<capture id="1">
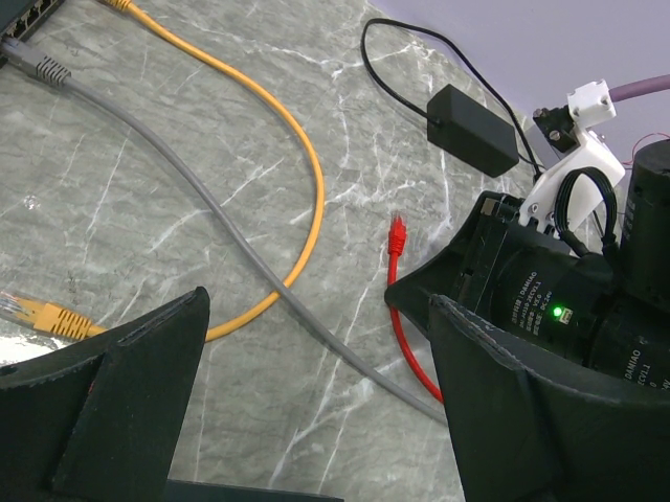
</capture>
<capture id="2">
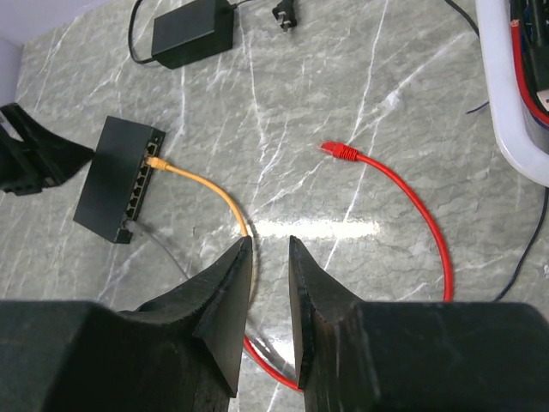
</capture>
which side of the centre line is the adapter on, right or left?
left
